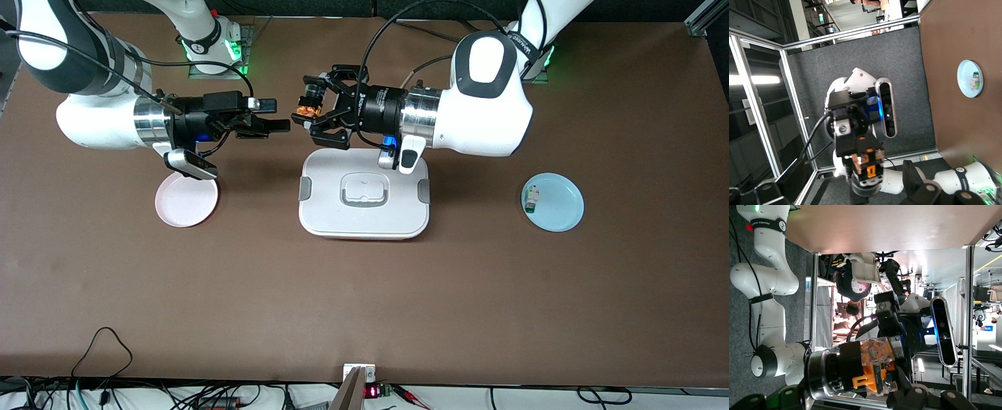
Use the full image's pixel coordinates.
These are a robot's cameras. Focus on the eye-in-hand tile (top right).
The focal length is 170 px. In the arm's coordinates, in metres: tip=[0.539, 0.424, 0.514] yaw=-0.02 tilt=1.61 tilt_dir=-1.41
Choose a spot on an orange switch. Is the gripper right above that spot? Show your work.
Orange switch: at (871, 171)
Spot straight below the gripper: (859, 162)
Gap right in the picture ≈ 0.020 m
Gap up in the picture ≈ -0.009 m
Picture right, in the arm's axes = (cos(yaw), sin(yaw)) = (cos(-0.02), sin(-0.02)) = (1.000, -0.020)
Picture up, in the arm's axes = (-sin(yaw), cos(yaw)) = (0.020, 1.000)
Move = gap right × picture right + gap up × picture up = 0.020 × (1.000, -0.020) + (-0.009) × (0.020, 1.000) = (0.020, -0.009) m
Target = tip + move = (0.539, 0.424) + (0.020, -0.009) = (0.559, 0.415) m
Distance to move = √(0.020² + (-0.009)²) = 0.022 m
Lined up (within 0.02 m)? 0.022 ≥ 0.02, so no
